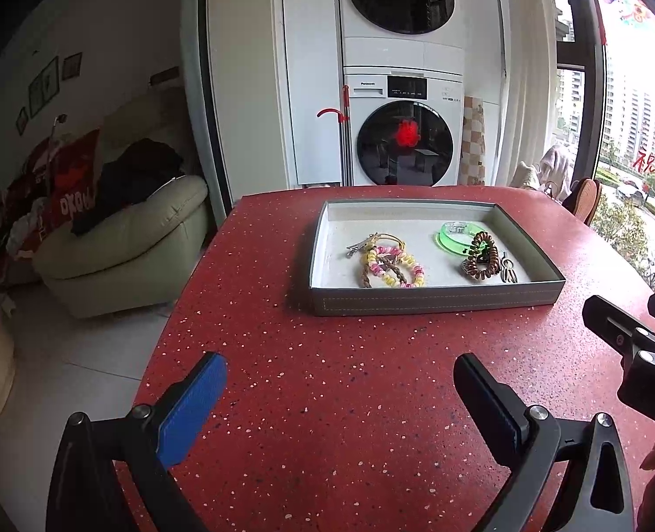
**Question:** Is pixel (311, 135) nearer to the camera than pixel (235, 407), or the other way round?
**Answer:** pixel (235, 407)

**Question:** Is pixel (362, 114) nearer to the camera than pixel (544, 245), or the other way round?
**Answer:** pixel (544, 245)

**Question:** Is pixel (139, 409) nearer to the camera than pixel (255, 157), or the other way round?
**Answer:** pixel (139, 409)

**Question:** Checking: how far is pixel (468, 101) from my camera right now?
**Answer:** 43.1 in

**Question:** Tell me the distance between pixel (235, 407) and pixel (544, 245).
**Answer:** 19.0 in

**Question:** What is the distance between pixel (468, 101) and pixel (362, 114), measured point to point?
**Answer:** 23.3 in

